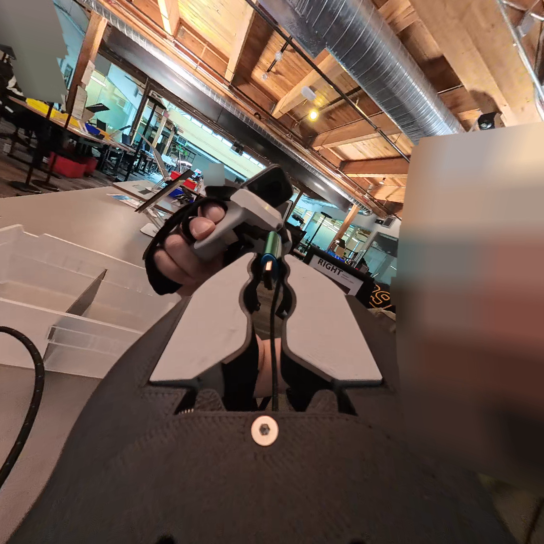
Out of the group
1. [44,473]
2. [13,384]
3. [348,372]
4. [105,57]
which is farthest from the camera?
[105,57]

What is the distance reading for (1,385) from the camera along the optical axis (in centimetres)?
27.1

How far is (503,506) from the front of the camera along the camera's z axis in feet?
0.765

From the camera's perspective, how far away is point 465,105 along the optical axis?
268.9cm

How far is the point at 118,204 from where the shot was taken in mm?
1293

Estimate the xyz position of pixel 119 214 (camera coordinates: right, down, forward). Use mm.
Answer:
(-759, -285, 1140)

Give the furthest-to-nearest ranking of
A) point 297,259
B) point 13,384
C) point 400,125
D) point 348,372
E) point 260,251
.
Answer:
point 400,125, point 13,384, point 260,251, point 297,259, point 348,372

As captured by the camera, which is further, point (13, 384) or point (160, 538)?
point (13, 384)

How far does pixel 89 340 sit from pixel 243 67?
6030 mm

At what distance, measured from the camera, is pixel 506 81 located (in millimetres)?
1942

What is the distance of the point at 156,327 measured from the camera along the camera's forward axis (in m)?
0.080

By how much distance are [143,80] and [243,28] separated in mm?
3049

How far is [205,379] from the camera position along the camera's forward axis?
6.5cm

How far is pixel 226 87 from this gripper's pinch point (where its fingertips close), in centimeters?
620.6

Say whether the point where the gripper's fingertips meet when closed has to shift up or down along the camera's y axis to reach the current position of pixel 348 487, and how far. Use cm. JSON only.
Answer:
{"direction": "down", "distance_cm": 4.9}

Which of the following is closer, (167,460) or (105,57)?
(167,460)

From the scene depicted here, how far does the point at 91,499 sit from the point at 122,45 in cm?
693.9

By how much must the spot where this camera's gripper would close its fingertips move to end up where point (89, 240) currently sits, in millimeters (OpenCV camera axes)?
(-599, -94, 605)

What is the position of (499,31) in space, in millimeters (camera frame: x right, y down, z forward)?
(1718, -1817, 1727)

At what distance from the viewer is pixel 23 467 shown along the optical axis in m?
0.222

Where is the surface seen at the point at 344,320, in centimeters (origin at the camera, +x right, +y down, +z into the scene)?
(2.6, 1.8, 8.2)

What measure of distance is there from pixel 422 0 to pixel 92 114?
4.285 m

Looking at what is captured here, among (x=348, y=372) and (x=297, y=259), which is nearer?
(x=348, y=372)

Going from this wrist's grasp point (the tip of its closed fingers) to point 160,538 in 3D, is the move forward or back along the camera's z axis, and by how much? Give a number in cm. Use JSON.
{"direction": "back", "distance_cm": 10.7}

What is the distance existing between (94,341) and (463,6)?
282.5 cm

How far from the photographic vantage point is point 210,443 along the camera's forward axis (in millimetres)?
48

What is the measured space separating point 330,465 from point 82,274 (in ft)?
1.808
